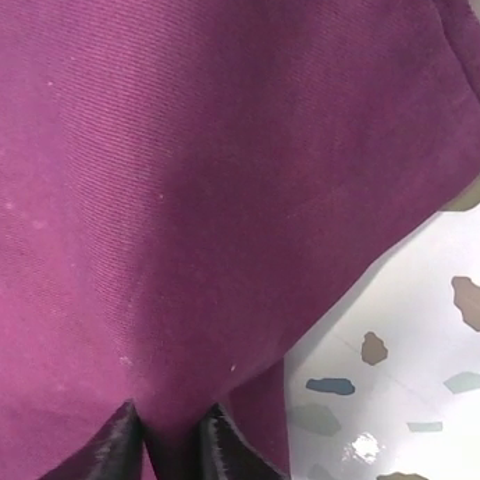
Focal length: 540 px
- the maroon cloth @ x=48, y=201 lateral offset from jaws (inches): left 1.3
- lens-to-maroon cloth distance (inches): 5.5
